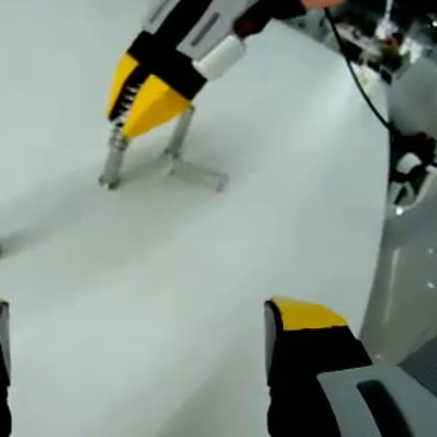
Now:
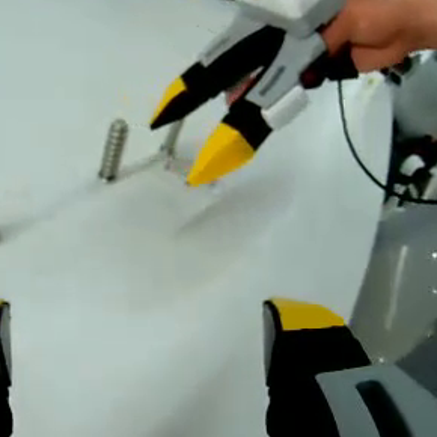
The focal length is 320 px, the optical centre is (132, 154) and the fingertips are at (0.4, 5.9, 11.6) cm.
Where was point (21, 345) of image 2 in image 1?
[21, 347]
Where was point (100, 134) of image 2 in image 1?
[101, 140]
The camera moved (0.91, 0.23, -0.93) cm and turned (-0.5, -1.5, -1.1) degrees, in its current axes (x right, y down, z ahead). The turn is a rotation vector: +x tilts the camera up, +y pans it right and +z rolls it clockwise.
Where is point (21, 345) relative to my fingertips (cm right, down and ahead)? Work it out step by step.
In image 1: (21, 347)
Lens distortion: too large to triangulate
Depth: about 15.4 cm
Right of the camera: about -6.4 cm
Down from the camera: about 11.1 cm
Offset = (right, down, depth) - fingertips = (-6.4, 11.1, 15.4) - (0.4, 5.9, 11.6) = (-6.8, 5.2, 3.8) cm
Would closing now pinch that exact spot? no
